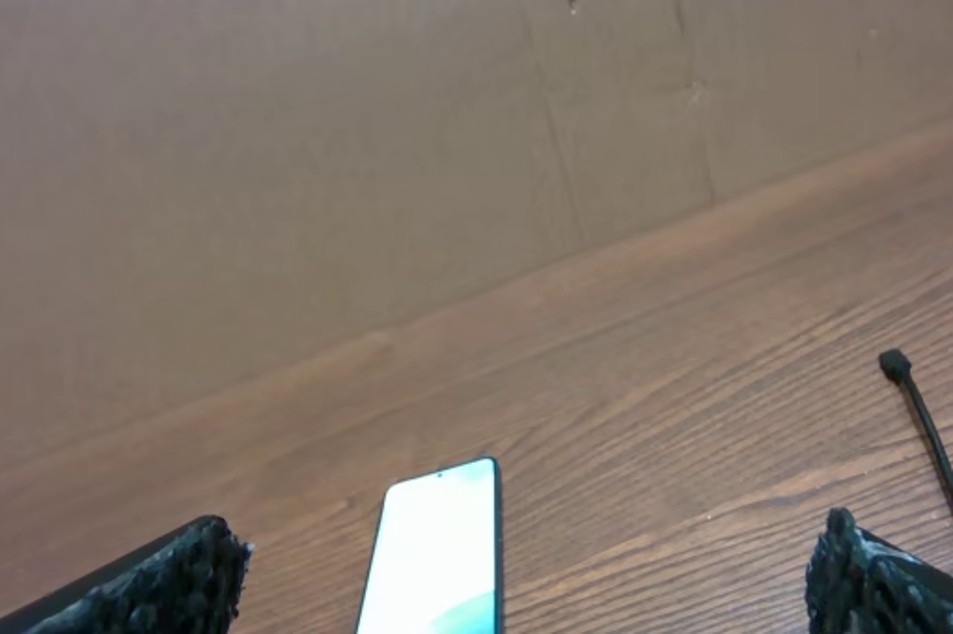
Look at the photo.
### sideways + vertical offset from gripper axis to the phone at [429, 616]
Shift 50 millimetres to the left and 180 millimetres down.

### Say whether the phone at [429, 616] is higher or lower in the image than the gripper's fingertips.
The phone at [429, 616] is lower in the image.

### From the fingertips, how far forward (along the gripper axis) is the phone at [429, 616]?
Something like 134 millimetres.

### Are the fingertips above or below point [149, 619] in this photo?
The fingertips appear above point [149, 619] in the photo.

